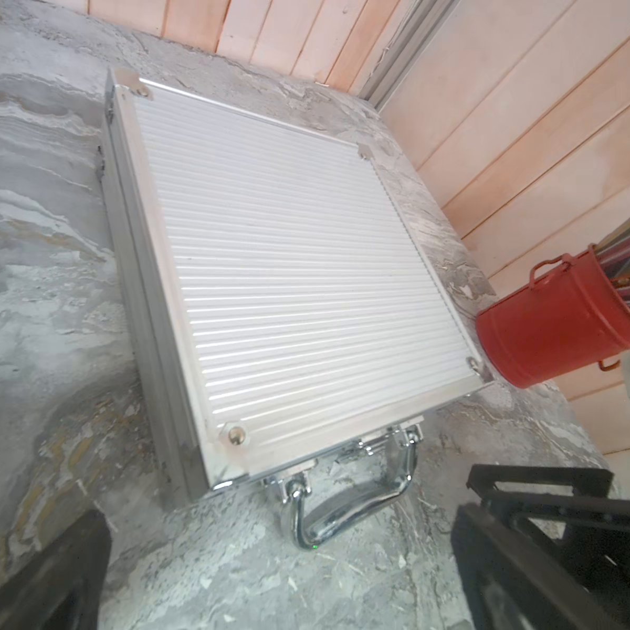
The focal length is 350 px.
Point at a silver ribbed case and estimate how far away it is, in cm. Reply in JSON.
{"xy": [294, 283], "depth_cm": 18.0}
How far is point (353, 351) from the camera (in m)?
0.178
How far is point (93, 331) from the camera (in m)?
0.182
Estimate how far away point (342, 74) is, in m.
0.525
